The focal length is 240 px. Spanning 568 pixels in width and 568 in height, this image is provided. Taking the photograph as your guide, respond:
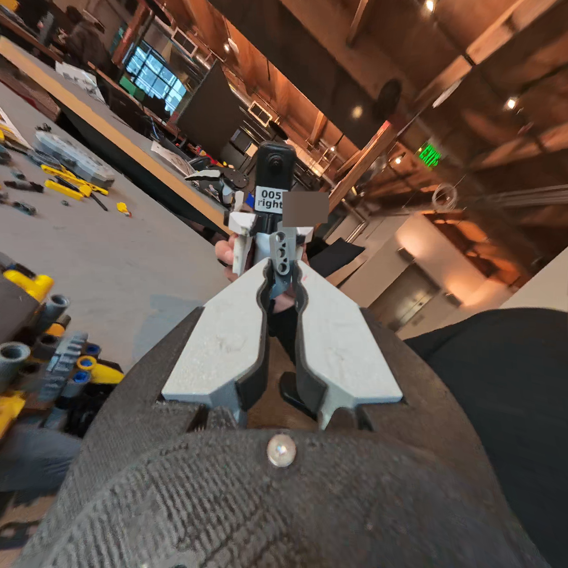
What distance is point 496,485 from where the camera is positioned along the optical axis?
49 millimetres

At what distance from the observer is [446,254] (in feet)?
16.297

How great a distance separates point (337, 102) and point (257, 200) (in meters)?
4.374

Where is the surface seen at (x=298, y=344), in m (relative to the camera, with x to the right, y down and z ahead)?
(0.005, 0.020, 0.079)

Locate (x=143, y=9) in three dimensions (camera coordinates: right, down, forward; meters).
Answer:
(-2.863, -5.580, 4.841)

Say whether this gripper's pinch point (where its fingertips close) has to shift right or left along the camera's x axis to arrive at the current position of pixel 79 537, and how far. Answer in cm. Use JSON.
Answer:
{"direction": "left", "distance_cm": 3.3}

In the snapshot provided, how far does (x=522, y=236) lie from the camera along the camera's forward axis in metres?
3.738

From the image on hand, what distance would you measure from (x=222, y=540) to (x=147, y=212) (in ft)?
1.890

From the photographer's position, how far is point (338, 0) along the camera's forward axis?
118.07 inches

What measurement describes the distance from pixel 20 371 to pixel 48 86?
31.72 inches

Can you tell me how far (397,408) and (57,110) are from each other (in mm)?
3899

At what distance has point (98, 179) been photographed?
412 mm

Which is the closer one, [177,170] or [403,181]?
[177,170]

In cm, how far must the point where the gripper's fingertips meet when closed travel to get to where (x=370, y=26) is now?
449.5

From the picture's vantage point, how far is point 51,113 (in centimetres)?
231.9

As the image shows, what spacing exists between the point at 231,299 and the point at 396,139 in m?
4.885

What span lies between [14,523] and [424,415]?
0.168 m

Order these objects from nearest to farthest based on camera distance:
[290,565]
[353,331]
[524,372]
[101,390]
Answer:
1. [290,565]
2. [353,331]
3. [101,390]
4. [524,372]

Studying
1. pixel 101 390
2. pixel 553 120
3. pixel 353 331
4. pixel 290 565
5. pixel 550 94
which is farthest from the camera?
pixel 553 120

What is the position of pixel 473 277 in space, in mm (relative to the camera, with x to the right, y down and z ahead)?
(3925, -144, 4929)

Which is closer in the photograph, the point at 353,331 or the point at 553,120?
the point at 353,331

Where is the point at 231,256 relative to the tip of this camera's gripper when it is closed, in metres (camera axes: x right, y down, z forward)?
(-0.055, -0.014, 0.100)

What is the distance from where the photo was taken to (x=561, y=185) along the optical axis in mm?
2632

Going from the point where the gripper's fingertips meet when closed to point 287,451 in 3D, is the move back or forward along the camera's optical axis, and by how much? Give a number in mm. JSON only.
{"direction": "back", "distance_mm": 100}

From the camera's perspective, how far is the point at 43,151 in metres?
0.378

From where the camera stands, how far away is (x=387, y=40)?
304.9cm
